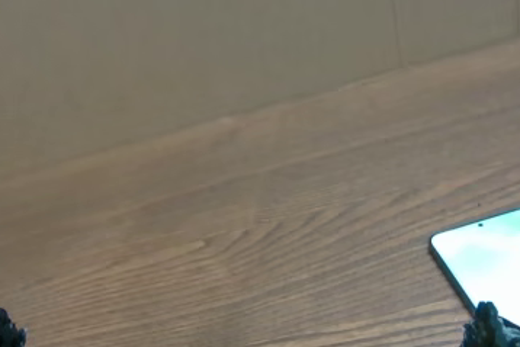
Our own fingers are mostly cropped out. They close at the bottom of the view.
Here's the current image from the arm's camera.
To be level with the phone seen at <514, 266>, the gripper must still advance 15.9cm.
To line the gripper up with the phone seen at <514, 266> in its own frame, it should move 16.3cm to the right and 10.7cm down.
